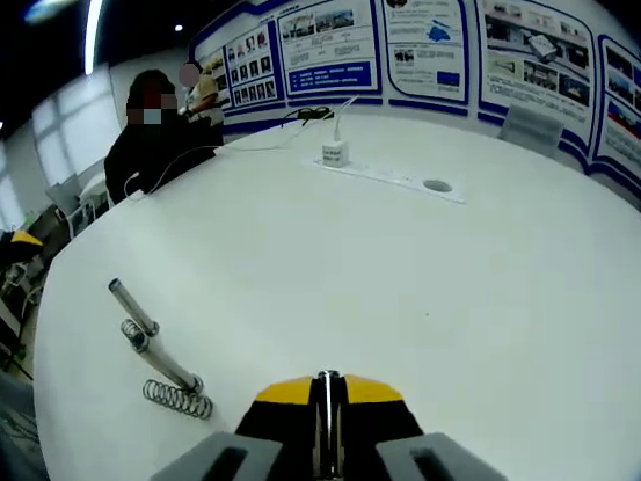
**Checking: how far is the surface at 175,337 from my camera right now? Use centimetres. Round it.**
16 centimetres.

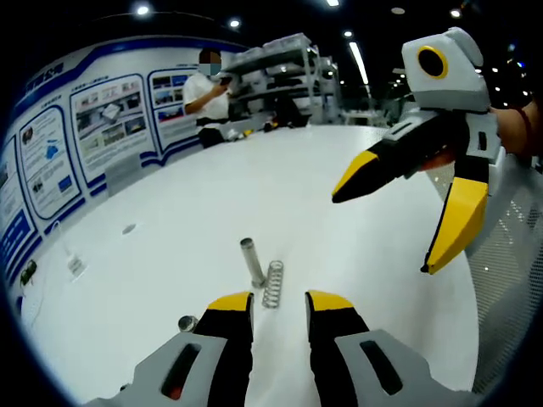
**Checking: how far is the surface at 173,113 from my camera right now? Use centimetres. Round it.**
180 centimetres.

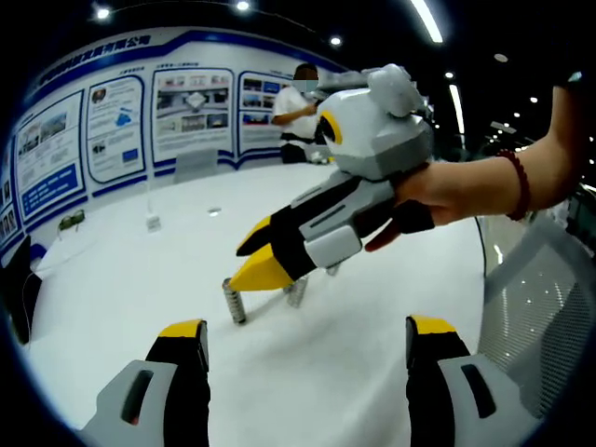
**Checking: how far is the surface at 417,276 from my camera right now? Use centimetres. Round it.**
26 centimetres.

